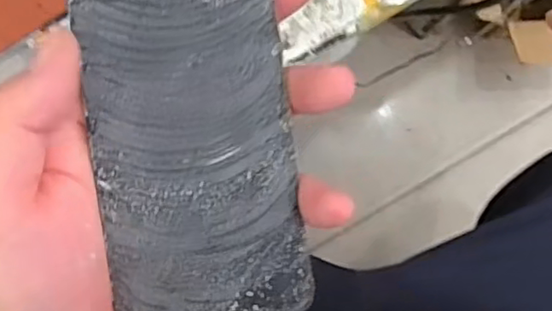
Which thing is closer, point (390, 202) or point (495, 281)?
point (495, 281)

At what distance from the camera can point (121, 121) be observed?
20.6 centimetres

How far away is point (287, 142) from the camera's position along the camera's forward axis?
228mm

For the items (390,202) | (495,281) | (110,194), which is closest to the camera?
(110,194)

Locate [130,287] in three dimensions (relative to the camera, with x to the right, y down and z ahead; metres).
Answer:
(-0.050, 0.045, 0.212)

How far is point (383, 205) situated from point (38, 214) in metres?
0.922

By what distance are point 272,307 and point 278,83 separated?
8.1 cm

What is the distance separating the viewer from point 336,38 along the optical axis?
1.134 ft

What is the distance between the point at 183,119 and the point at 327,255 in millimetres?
941

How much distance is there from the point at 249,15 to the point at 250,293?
0.324 ft

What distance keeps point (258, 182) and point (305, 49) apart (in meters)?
0.138

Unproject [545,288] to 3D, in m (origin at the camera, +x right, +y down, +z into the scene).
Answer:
(0.205, 0.102, 0.522)

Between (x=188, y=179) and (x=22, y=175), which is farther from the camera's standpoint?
(x=188, y=179)

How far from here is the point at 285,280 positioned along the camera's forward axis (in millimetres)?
231

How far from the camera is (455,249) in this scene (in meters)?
0.567

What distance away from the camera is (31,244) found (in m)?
0.177

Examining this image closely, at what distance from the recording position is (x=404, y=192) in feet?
3.436

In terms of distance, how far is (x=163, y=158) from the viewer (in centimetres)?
21.2

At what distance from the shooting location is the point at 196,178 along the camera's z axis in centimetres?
21.7

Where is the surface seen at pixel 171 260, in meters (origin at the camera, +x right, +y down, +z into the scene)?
(-0.036, 0.036, 0.216)

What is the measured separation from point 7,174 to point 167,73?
2.54 inches

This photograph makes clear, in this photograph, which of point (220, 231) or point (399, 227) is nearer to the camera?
point (220, 231)

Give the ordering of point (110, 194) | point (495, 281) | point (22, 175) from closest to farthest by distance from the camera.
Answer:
point (22, 175) < point (110, 194) < point (495, 281)
